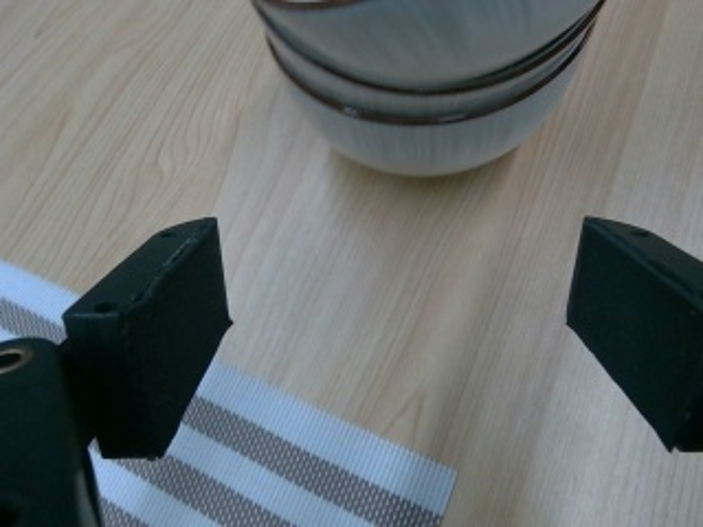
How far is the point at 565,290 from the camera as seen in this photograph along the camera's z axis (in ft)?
0.579

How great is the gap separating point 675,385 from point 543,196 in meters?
0.133

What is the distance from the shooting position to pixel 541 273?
0.593ft

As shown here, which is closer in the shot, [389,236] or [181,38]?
[389,236]

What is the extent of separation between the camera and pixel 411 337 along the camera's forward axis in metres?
0.180

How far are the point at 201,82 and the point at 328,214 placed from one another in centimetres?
11.4

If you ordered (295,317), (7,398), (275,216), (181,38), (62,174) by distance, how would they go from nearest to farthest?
(7,398), (295,317), (275,216), (62,174), (181,38)

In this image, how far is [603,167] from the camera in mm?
194

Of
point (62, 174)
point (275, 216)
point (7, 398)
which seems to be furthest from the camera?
point (62, 174)

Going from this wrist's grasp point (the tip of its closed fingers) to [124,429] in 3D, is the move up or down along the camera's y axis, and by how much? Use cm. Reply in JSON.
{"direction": "down", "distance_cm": 3.0}

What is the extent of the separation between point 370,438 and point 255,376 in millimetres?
50

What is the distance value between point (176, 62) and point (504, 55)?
0.688 ft

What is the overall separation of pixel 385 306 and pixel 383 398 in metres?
0.035

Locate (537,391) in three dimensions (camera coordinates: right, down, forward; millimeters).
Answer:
(65, 45, 165)

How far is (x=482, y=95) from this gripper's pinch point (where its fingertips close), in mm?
55

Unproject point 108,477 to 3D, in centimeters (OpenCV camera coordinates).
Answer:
(-9.0, 7.9, 17.9)

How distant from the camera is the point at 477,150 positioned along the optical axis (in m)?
0.157

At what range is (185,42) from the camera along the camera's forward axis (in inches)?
10.74

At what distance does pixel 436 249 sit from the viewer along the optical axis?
19.3 centimetres

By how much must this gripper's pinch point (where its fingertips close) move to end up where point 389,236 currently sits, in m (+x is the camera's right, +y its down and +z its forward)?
(0.007, -0.007, 0.091)

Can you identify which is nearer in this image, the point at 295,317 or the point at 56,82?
the point at 295,317

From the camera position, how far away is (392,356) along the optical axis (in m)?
0.179

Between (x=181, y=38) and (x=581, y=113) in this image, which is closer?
(x=581, y=113)

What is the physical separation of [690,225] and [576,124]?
2.47 inches

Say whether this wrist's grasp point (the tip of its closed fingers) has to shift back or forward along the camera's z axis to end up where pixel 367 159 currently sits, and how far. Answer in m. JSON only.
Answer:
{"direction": "forward", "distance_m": 0.062}

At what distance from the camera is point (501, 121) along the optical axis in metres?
0.145

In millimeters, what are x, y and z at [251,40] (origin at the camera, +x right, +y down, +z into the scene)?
(-55, -123, 264)
